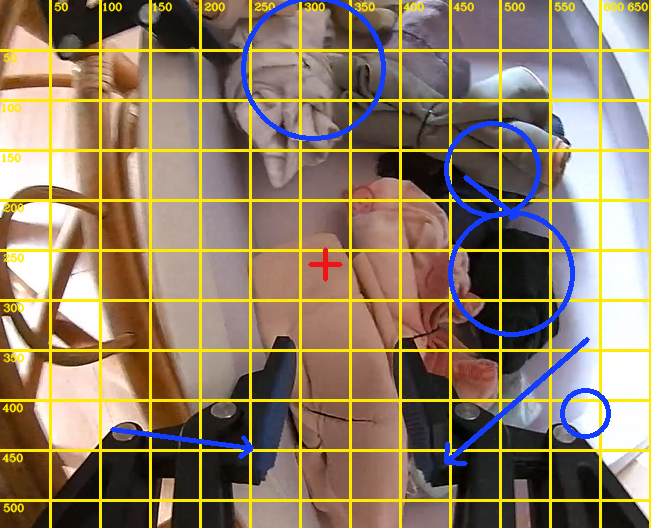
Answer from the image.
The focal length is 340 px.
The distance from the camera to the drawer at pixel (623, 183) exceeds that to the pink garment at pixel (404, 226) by 55 mm.
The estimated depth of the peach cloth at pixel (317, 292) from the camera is 177 mm.
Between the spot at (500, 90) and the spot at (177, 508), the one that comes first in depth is the spot at (177, 508).
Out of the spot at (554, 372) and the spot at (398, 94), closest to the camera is the spot at (398, 94).
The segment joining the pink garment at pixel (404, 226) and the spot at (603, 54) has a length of 330 mm.
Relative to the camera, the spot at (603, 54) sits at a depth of 216 mm.
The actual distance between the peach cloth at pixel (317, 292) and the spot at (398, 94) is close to 124 mm.
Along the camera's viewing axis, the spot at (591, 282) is 231 mm out.
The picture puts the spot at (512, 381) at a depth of 203 mm.
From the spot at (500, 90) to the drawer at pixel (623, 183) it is 212 mm.
